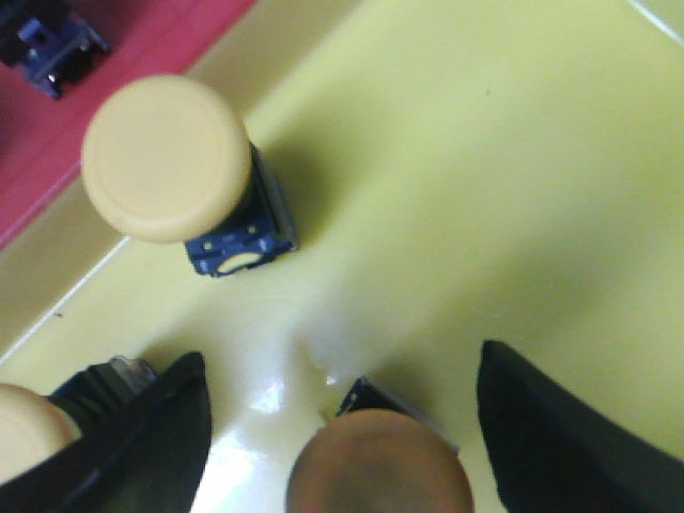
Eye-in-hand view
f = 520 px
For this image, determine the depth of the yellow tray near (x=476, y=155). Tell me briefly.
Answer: The yellow tray near (x=476, y=155) sits about 19.0 centimetres away.
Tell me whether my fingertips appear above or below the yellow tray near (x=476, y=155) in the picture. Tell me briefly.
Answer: The fingertips appear below the yellow tray near (x=476, y=155) in the picture.
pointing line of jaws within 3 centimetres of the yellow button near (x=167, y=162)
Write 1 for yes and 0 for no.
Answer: 0
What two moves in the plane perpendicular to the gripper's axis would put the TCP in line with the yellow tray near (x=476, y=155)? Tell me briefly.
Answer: It's 4.6 centimetres right and 3.4 centimetres up.
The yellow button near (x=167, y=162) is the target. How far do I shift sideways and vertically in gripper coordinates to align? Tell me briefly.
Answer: Move the gripper 4.2 centimetres left and 4.6 centimetres up.
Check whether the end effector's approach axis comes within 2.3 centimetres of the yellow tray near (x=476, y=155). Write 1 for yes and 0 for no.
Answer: 0
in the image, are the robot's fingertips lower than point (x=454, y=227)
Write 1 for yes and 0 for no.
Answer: 1.
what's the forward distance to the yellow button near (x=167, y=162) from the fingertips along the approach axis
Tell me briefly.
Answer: I'd say 2.0 centimetres.
